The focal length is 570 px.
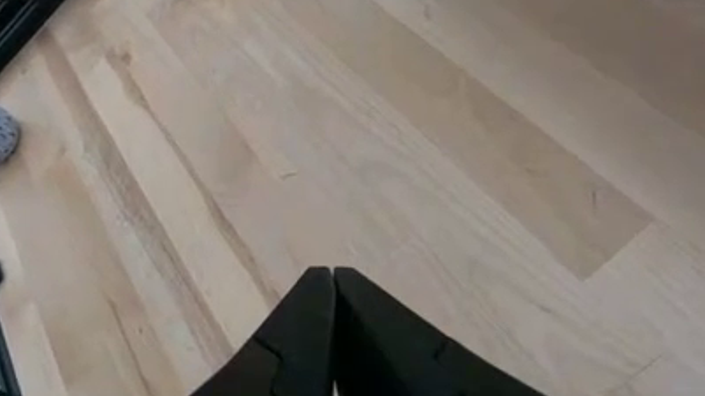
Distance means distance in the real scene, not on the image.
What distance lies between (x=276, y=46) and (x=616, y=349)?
1.019ft

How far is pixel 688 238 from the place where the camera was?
30.3cm

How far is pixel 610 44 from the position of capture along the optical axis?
34.9 cm

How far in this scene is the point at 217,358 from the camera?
37.9 cm

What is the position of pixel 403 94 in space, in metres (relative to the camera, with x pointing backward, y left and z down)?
(-0.391, -0.033, -0.070)

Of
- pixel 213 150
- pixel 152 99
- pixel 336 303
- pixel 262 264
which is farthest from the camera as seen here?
pixel 152 99

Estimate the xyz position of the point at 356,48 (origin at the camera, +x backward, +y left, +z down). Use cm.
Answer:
(-41.7, -0.1, -10.9)

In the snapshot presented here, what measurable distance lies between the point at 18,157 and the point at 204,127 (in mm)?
238

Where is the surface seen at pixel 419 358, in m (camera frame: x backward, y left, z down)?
(-0.070, -0.008, 0.019)

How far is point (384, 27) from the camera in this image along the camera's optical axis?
0.414 m

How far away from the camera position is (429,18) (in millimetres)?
402

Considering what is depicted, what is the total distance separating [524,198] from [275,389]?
0.978 feet

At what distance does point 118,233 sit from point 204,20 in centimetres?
20.2

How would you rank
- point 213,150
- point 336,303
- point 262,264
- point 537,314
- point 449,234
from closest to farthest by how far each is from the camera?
point 336,303, point 537,314, point 449,234, point 262,264, point 213,150

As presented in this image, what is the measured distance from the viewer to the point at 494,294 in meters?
0.328

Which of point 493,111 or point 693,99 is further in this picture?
point 493,111

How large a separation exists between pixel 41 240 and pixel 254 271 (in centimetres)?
23.6

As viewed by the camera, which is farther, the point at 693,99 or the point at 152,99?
the point at 152,99

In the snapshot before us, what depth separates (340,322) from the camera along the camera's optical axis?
3.39 inches

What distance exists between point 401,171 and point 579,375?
0.152 metres

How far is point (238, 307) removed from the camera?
0.386 metres

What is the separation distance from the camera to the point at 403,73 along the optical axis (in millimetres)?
396
